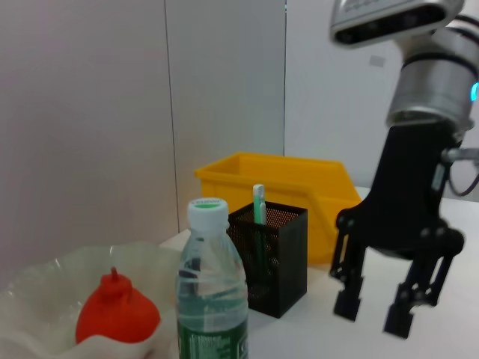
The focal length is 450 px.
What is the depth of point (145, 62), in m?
0.643
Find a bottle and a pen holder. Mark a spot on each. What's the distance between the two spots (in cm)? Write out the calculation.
Bottle: at (212, 289), depth: about 34.8 cm
Pen holder: at (273, 248), depth: about 49.3 cm
Offset across the image: about 6.0 cm
Depth offset = 49.3 - 34.8 = 14.5 cm
Straight-line distance = sqrt(offset across the image^2 + depth offset^2) = sqrt(6.0^2 + 14.5^2) = 15.7 cm
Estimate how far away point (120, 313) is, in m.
0.444
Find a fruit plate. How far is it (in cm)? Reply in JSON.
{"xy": [42, 302], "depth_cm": 50.9}
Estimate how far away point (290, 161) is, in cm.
74.0
